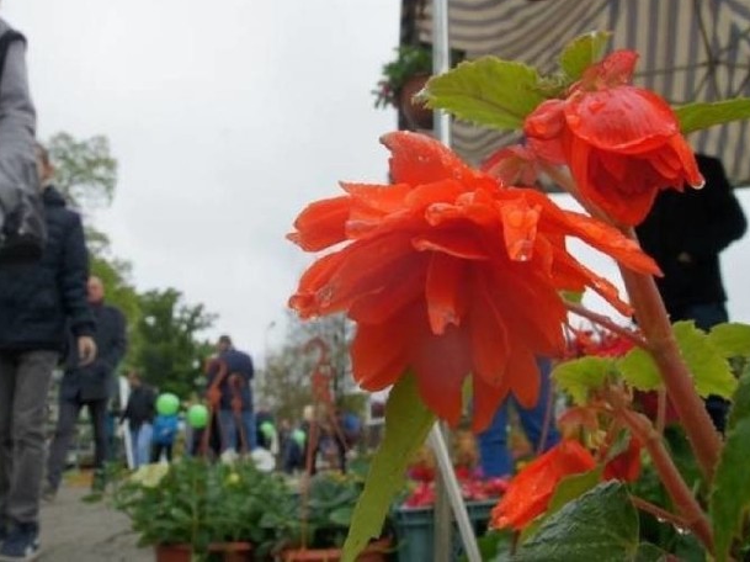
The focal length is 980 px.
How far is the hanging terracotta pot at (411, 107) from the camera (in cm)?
391.8
